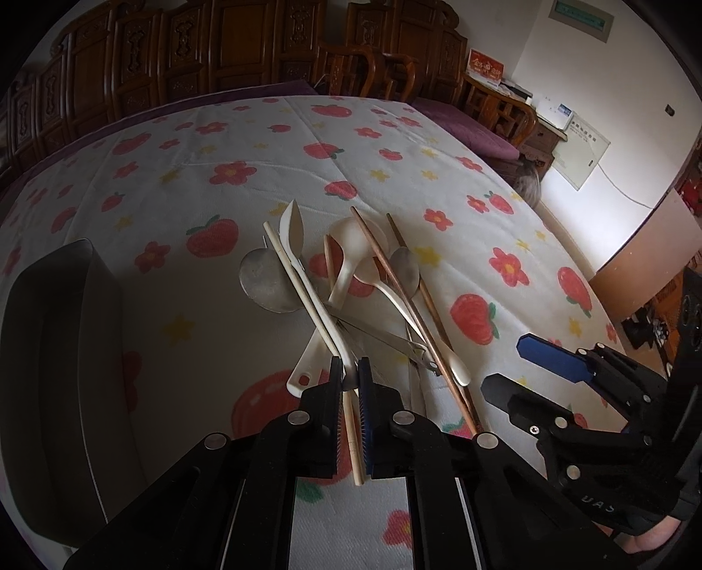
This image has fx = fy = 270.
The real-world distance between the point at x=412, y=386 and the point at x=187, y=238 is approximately 9 in.
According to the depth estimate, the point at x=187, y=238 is 8 in from the camera.
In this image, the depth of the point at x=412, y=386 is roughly 7 in.
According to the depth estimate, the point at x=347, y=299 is 8 in from the camera.
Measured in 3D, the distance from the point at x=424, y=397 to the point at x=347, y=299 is 4 in.
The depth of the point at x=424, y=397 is 7 in.
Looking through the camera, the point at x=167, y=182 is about 10 in away.
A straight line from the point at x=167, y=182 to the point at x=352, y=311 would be 10 in long.
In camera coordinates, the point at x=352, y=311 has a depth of 8 in.
